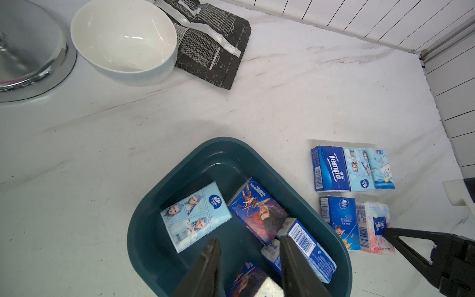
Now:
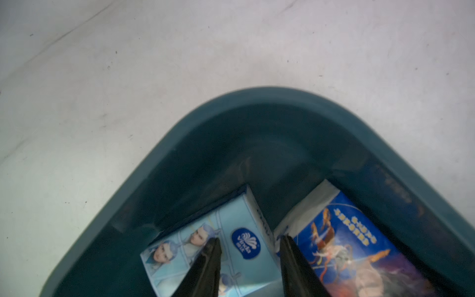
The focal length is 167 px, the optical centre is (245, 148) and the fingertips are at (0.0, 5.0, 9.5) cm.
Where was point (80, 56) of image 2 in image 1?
[123, 118]
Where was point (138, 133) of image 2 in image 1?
[153, 157]
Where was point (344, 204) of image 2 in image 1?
[253, 181]
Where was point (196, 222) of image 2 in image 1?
[192, 194]
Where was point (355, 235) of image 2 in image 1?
[258, 193]
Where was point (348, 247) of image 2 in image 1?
[256, 198]
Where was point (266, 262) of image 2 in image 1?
[224, 209]
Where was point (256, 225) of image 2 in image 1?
[220, 193]
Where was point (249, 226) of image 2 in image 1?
[217, 194]
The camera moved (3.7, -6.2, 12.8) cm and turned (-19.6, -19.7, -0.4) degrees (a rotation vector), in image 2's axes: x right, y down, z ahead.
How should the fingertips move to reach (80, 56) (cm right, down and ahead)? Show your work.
Match in image 1: (123, 118)
Lens distortion: small
With the camera's turn undone = (123, 118) rotated by (19.6, 19.7, 0.4) degrees = (188, 63)
Shift in x = 188 - 80 = 108 px
Pixels from centre = 188 - 245 = -57 px
Depth = (focal length · move right - pixels from centre · move ahead) / shift = (167 · 3.7 - (-57) · 12.8) / 108 = (617.9 - (-729.6)) / 108 = 1347.5 / 108 = 12.5 cm
Right of the camera ≈ -12.4 cm
Down from the camera ≈ -6.5 cm
Offset = (right, down, depth) - fingertips = (-12.4, -6.5, 12.5) - (0.0, 5.0, 9.5) = (-12.4, -11.5, 3.0) cm
Would closing now pinch that exact spot? no
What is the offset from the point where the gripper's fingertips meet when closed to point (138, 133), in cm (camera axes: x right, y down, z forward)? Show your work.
Match in image 1: (153, 157)
Lens distortion: small
With the camera's turn undone = (153, 157) rotated by (19.6, 19.7, 0.4) degrees = (217, 100)
Shift in x = 217 - 138 = 79 px
Pixels from centre = 217 - 245 = -28 px
Depth = (focal length · move right - pixels from centre · move ahead) / shift = (167 · 3.7 - (-28) · 12.8) / 79 = (617.9 - (-358.4)) / 79 = 976.3 / 79 = 12.4 cm
Right of the camera = (x - centre x) · depth / focal length = (138 - 245) · 12.4 / 167 = -7.9 cm
Down from the camera = (y - centre y) · depth / focal length = (133 - 148) · 12.4 / 167 = -1.1 cm
Offset = (right, down, depth) - fingertips = (-7.9, -1.1, 12.4) - (0.0, 5.0, 9.5) = (-7.9, -6.1, 2.9) cm
Would closing now pinch that exact spot? no
